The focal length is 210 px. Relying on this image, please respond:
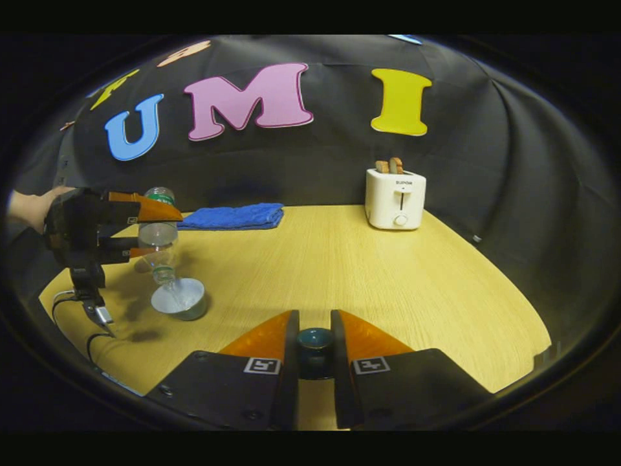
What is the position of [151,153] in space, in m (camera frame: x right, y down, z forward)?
(-0.579, -0.331, 0.530)

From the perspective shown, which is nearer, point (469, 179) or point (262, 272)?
point (262, 272)

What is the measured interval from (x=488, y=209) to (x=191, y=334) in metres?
0.983

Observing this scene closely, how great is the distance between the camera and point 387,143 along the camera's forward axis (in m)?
0.538

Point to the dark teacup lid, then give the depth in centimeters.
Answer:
(314, 345), 10.1 centimeters

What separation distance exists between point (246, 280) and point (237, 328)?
0.117 metres

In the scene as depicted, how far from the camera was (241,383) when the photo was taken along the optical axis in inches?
2.05

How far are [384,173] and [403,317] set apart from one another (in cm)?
38.2

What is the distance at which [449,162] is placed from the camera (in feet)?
1.762

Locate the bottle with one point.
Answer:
[157,241]

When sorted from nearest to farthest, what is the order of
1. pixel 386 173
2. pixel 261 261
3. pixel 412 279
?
pixel 412 279, pixel 261 261, pixel 386 173

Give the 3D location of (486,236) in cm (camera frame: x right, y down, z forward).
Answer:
(68.9, 1.0, 59.2)

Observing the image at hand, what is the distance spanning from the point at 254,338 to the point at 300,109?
0.597m

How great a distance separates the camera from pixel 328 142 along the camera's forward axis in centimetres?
55.3

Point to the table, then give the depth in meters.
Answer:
(351, 272), 0.346 meters

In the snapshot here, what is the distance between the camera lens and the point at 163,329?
0.213m

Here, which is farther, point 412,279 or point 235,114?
point 235,114

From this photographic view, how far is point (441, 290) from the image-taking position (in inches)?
10.56

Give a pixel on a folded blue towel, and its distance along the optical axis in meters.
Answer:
[233, 215], 0.616 meters

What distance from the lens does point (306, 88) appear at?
17.21 inches

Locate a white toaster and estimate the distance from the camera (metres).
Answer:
(395, 197), 0.437 metres

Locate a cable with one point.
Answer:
[94,336]

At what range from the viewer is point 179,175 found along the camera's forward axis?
0.608m
